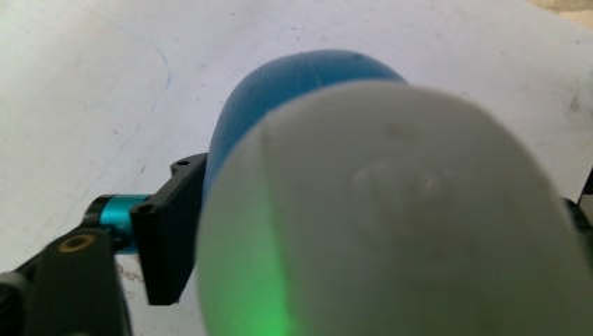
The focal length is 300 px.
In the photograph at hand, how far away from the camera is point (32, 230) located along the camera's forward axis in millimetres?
220

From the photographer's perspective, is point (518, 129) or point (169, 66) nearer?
point (518, 129)

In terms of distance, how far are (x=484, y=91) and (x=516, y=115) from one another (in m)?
0.03

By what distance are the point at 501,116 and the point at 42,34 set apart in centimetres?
38.3

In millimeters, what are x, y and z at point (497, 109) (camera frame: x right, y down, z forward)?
(151, -44, 227)

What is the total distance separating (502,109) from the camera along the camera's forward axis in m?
0.23

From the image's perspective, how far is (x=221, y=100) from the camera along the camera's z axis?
0.24 m

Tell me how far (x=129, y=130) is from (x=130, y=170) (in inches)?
1.26

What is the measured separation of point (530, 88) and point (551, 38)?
0.05m

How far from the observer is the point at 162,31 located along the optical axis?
0.26 metres

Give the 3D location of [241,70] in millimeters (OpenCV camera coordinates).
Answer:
(-45, -78, 244)

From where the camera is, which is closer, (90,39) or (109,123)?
(109,123)

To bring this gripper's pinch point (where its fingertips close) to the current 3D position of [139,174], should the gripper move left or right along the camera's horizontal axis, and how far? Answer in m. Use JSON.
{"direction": "left", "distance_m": 0.128}

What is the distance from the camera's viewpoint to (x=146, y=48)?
25.4 centimetres

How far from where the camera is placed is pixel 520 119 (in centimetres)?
22.5

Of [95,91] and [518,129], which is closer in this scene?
[518,129]

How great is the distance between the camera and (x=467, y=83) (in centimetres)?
23.3

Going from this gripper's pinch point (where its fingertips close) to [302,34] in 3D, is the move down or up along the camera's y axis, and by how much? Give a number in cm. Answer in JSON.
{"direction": "up", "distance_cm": 11.8}

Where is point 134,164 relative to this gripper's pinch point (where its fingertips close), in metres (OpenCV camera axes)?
(-0.132, -0.010, 0.115)

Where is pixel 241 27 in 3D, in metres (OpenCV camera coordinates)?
(-0.047, -0.118, 0.254)

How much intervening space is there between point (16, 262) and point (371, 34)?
12.44 inches

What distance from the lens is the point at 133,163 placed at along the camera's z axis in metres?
0.23

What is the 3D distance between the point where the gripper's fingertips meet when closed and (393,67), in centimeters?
16.6

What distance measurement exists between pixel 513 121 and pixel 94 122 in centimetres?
32.3

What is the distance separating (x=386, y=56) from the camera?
0.792 feet
